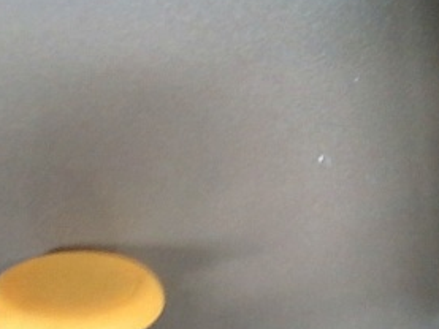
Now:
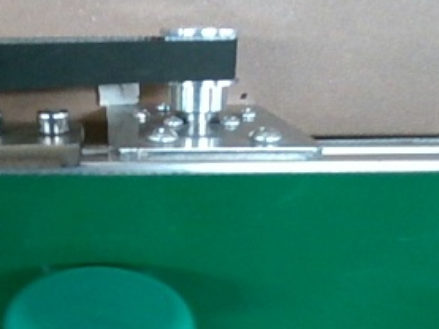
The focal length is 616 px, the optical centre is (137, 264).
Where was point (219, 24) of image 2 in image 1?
out of view
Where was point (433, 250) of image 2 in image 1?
out of view
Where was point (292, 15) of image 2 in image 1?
out of view
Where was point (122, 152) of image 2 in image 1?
out of view
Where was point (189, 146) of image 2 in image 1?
out of view
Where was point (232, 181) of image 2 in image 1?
out of view
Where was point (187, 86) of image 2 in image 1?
out of view
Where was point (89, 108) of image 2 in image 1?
out of view
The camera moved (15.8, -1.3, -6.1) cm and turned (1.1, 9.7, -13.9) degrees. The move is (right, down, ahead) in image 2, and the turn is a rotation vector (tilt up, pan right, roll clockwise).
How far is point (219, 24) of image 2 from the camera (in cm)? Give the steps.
Same point in image 1: out of view, so can't triangulate
Estimated depth ≈ 18.9 cm
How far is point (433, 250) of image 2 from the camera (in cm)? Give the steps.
Same point in image 1: out of view, so can't triangulate
Estimated depth ≈ 14.7 cm
